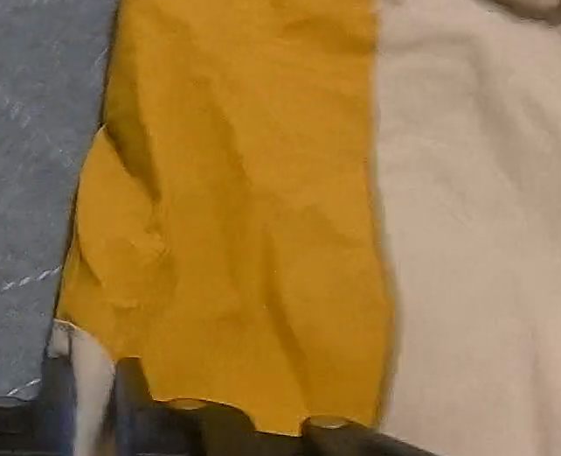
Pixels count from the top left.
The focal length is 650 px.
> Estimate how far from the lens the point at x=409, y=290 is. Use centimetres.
23.0 centimetres
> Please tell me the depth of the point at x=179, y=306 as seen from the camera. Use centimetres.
18.3 centimetres
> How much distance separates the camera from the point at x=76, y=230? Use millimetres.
192 millimetres
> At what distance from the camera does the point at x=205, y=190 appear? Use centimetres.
21.4 centimetres
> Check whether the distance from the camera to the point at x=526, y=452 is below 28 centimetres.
yep
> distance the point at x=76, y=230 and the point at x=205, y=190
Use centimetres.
4.6 centimetres
